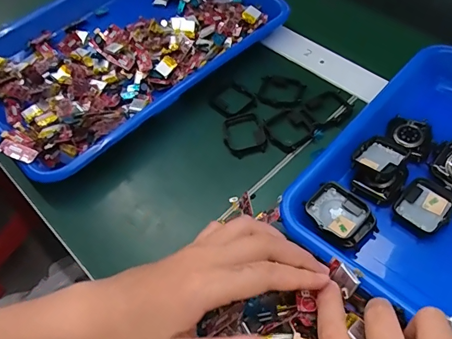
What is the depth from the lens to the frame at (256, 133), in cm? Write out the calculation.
Edge pixels: (223, 141), (264, 129)
Actual size across the line of sight: about 4.1 cm
Size in pixels = sqrt((264 - 223)^2 + (141 - 129)^2) = 43 px
Focal length: about 400 px
Depth = focal length * actual size / size in pixels = 400 * 4.1 / 43 = 38.1 cm
